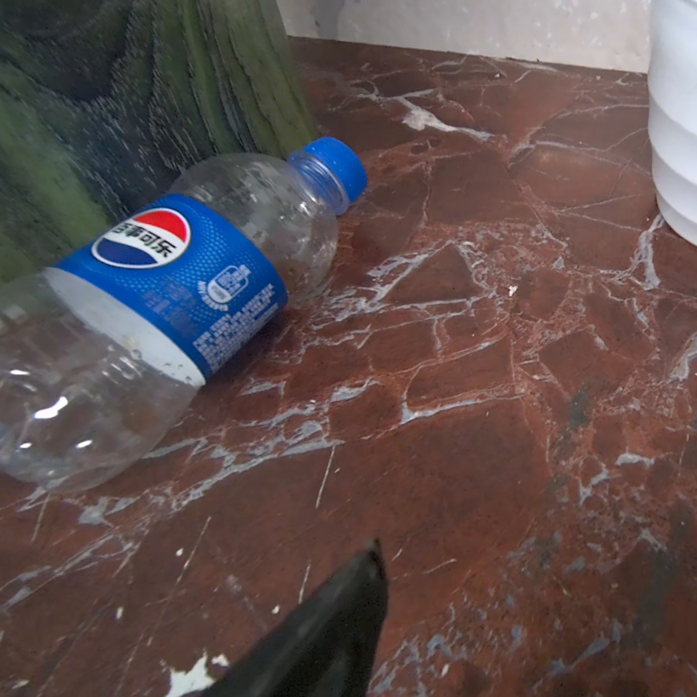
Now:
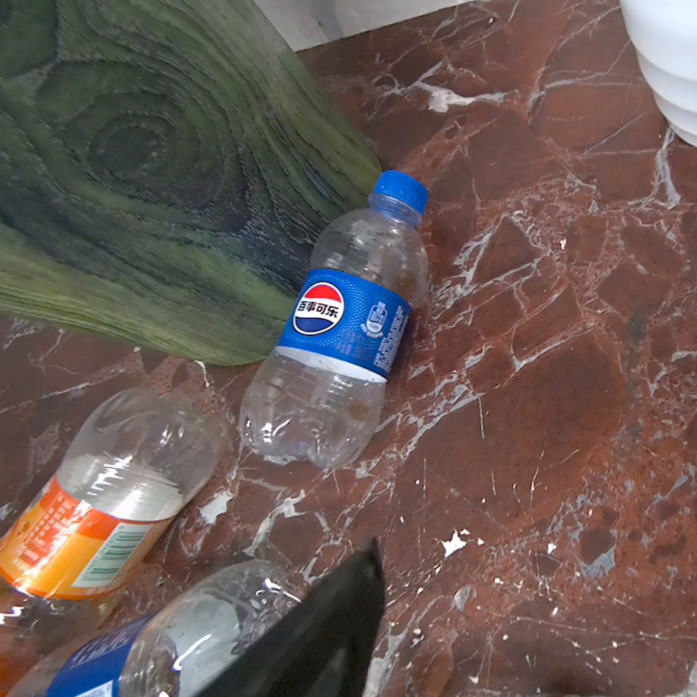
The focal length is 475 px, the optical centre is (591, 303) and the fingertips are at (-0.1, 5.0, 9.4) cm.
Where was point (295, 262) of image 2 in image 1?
[149, 187]
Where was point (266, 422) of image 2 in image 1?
out of view
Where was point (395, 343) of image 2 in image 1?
[242, 334]
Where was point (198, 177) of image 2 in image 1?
out of view
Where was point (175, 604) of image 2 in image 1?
out of view
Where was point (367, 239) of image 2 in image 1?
[262, 198]
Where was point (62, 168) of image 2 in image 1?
out of view
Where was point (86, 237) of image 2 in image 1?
out of view
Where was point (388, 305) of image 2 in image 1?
[254, 275]
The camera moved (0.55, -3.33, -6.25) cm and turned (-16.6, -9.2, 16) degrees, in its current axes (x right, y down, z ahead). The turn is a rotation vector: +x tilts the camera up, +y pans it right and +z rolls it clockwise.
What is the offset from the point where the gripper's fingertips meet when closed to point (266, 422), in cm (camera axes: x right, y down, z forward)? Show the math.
Same point in image 1: out of view, so can't triangulate
Depth by eye: about 22.3 cm
Right of the camera: about -15.3 cm
Down from the camera: about 5.2 cm
From the fingertips = (right, down, depth) - fingertips = (-15.3, 5.2, 22.3) - (-0.1, 5.0, 9.4) = (-15.2, 0.2, 12.9) cm
Is that point where the fingertips would close? no
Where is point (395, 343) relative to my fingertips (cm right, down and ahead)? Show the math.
Same point in image 1: (242, 334)
Lens distortion: small
With the camera's turn undone = (242, 334) rotated by (16.6, 9.2, -16) degrees = (350, 277)
Parallax in y = 277 - 343 = -66 px
Pixels from centre = 277 - 303 = -26 px
Depth = (focal length * move down - pixels from centre * move ahead) / parallax = (475 * (-3.33) - (-26) * (-6.25)) / (-66) = (-1581.75 - 162.5) / (-66) = -1744.25 / (-66) = 26.4 cm
Right of the camera = (x - centre x) * depth / focal length = (395 - 591) * 26.4 / 475 = -10.9 cm
Down from the camera = (y - centre y) * depth / focal length = (343 - 303) * 26.4 / 475 = 2.2 cm
From the fingertips = (right, down, depth) - fingertips = (-10.9, 2.2, 26.4) - (-0.1, 5.0, 9.4) = (-10.8, -2.8, 17.0) cm
Is that point where the fingertips would close? no
